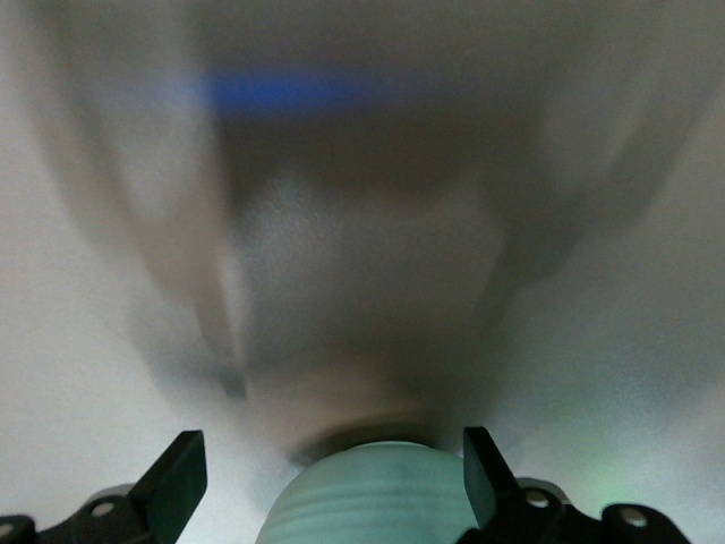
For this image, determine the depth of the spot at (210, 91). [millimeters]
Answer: 92 mm
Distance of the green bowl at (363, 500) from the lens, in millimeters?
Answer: 159 mm
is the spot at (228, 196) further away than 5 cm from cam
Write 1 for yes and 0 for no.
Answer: 1
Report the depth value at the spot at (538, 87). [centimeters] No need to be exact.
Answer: 10 cm
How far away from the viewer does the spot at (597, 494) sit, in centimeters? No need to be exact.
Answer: 27 cm
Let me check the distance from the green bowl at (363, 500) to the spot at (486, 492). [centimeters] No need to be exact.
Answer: 6 cm
